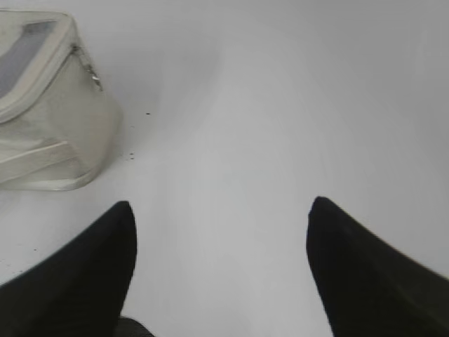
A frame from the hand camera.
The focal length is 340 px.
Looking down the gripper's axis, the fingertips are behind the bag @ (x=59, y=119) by 0.223 m.
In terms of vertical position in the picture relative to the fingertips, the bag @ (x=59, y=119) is further up.
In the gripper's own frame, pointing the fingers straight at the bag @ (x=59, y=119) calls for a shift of 0.153 m left and 0.034 m down.
